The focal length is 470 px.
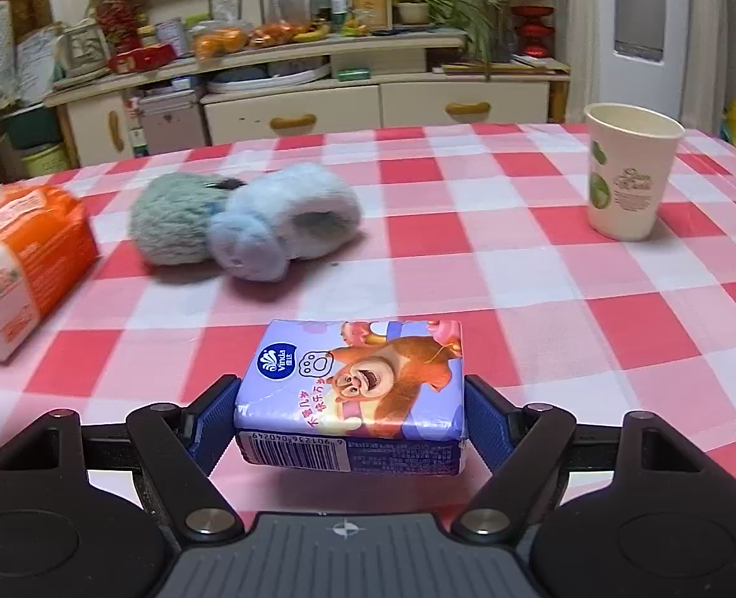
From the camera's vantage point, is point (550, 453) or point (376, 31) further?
point (376, 31)

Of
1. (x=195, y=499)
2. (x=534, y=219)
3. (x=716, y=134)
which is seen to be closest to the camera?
(x=195, y=499)

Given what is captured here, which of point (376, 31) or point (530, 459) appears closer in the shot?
point (530, 459)

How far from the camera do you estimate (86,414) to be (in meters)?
0.195

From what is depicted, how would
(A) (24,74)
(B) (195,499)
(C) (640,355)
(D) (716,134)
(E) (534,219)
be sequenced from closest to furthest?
(B) (195,499), (C) (640,355), (E) (534,219), (D) (716,134), (A) (24,74)

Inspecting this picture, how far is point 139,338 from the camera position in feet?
0.784

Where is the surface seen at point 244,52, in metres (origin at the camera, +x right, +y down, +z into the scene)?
(-0.352, -0.699, 1.183)

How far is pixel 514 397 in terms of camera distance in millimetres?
194

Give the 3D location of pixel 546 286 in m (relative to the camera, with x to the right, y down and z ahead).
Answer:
(0.101, -0.006, 0.254)

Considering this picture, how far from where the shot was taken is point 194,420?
0.328 feet

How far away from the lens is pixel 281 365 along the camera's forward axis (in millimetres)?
130

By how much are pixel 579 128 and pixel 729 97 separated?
1.473 meters

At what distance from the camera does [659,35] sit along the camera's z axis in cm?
98.4

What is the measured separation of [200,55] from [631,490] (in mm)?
1389

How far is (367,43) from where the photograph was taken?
1.177 m

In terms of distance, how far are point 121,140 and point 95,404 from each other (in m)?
1.431

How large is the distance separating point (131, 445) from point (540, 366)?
17.7 centimetres

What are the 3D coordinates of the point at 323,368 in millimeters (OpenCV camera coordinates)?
(-12, 19, 127)

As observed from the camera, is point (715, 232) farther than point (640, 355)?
Yes

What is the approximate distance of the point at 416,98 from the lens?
1263 mm

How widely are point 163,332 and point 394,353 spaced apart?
164mm

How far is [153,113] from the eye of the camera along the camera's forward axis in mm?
1251

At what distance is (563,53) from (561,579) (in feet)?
5.432
